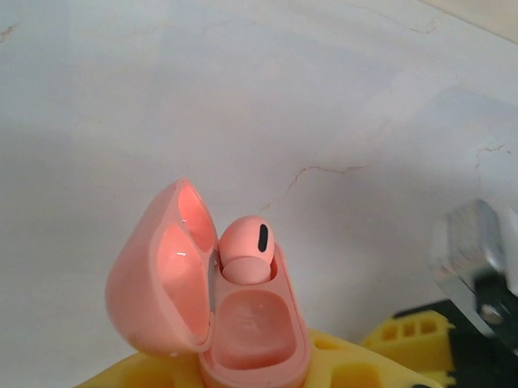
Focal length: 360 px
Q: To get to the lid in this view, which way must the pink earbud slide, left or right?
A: Left
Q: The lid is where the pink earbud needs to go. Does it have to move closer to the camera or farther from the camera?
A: Closer
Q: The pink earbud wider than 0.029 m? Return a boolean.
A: False
